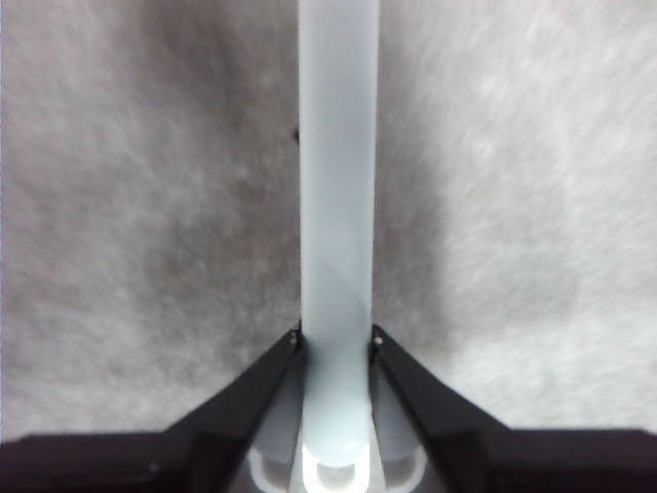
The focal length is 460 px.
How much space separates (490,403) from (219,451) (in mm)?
118

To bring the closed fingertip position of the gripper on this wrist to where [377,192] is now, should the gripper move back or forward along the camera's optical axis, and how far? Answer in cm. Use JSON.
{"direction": "forward", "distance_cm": 2.3}

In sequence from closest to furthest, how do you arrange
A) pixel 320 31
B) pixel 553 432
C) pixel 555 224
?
pixel 553 432
pixel 320 31
pixel 555 224

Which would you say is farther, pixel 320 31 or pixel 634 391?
pixel 634 391

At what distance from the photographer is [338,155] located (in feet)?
0.352

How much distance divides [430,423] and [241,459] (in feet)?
0.105

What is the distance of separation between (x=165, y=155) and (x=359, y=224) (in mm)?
73

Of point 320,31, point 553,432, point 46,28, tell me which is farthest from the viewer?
point 46,28

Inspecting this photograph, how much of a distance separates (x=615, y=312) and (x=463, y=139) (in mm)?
82

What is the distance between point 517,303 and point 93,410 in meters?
0.140

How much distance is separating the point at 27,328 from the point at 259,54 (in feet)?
0.360

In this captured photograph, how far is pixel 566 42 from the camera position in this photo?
17.0 cm

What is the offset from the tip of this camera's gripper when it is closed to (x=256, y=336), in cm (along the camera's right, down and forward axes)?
(-2.5, 0.1, 1.5)

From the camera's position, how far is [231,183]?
0.488 ft

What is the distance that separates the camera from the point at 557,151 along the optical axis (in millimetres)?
167

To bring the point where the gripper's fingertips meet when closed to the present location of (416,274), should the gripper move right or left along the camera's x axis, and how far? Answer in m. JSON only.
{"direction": "right", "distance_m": 0.027}

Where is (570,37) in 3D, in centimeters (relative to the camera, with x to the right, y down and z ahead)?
(8.5, -7.6, 17.0)

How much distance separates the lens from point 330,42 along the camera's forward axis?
10.3cm

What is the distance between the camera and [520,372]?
0.527 ft

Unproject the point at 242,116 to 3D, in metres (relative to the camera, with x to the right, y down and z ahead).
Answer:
(-0.030, -0.042, 0.150)

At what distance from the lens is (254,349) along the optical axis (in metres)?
0.147

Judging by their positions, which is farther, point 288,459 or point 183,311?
point 183,311

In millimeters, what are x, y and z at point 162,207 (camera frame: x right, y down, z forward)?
(-54, -12, 145)

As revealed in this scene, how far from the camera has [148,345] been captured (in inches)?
5.62

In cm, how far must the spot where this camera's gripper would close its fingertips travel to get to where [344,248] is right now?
3.5

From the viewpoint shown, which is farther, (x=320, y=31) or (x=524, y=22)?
(x=524, y=22)

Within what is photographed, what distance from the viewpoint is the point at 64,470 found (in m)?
0.052
